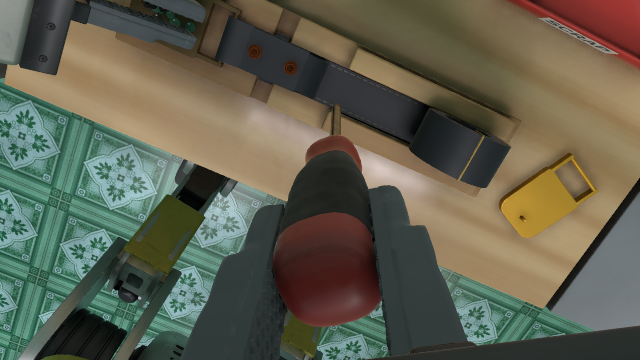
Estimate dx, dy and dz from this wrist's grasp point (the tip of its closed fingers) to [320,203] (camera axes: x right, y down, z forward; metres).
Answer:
(-0.004, -0.007, -0.022)

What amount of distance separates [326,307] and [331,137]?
95 millimetres

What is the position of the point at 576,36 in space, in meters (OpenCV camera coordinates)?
(0.221, -0.124, 0.373)

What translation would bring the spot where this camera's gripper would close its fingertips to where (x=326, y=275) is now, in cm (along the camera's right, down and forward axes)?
(-0.2, 1.1, -3.9)

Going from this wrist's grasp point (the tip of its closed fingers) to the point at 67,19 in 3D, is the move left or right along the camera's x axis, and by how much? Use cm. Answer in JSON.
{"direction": "left", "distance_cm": 15.5}

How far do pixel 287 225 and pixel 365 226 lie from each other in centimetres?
2.3

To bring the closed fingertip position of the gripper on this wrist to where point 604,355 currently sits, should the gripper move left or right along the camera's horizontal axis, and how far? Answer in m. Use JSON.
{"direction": "right", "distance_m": 0.033}

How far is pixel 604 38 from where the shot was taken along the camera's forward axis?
0.380 m

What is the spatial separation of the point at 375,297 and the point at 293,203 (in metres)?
0.040

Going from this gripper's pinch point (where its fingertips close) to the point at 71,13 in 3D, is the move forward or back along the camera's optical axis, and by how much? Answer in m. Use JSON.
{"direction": "forward", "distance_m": 0.106}

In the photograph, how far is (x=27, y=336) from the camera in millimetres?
1495

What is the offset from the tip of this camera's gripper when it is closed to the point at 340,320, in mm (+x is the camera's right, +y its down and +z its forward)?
(2, 25, -31)

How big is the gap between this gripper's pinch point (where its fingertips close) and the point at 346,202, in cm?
2.4

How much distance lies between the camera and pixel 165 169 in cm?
128.2

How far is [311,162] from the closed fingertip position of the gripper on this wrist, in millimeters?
28

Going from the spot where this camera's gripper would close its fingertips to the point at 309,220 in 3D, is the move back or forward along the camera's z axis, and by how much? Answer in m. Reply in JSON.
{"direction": "back", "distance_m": 0.030}

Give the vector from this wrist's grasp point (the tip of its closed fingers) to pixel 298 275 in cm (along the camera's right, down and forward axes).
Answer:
(-1.0, 1.1, -3.8)

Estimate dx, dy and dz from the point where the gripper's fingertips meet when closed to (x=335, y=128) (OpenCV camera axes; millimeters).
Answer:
(5, -43, 89)

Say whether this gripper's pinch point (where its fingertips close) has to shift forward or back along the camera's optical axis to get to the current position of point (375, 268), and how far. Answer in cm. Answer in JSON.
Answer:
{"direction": "back", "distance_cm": 3.5}

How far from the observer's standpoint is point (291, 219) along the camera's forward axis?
0.129 meters
